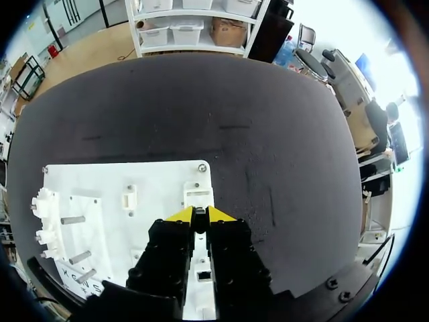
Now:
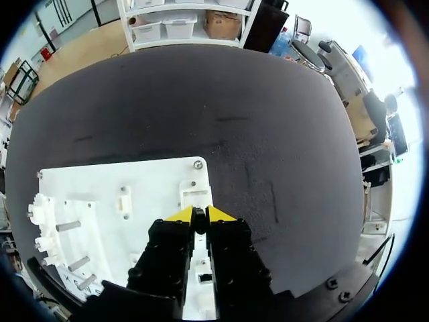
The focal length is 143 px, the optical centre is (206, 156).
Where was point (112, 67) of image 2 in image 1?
[121, 70]
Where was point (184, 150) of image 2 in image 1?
[188, 154]
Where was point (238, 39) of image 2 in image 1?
[244, 47]
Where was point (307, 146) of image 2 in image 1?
[306, 154]
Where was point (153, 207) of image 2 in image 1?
[157, 205]
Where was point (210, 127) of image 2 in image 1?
[214, 133]
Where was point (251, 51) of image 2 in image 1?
[255, 61]
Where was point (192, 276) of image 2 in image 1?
[191, 275]
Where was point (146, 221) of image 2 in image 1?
[149, 219]
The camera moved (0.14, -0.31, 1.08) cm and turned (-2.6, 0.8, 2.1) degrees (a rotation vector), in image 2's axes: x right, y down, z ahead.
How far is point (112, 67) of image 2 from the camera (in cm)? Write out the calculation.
Match in image 1: (121, 70)
Lens distortion: too large to triangulate
Depth ≈ 17.8 cm
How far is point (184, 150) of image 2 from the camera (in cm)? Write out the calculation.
Match in image 1: (188, 154)
Lens distortion: small
Without the rotation = (188, 154) rotated by (2.6, -0.8, -2.1) degrees = (186, 148)
Shift in x = 186 − 184 = 2 px, too small to triangulate
Depth ≈ 16.0 cm
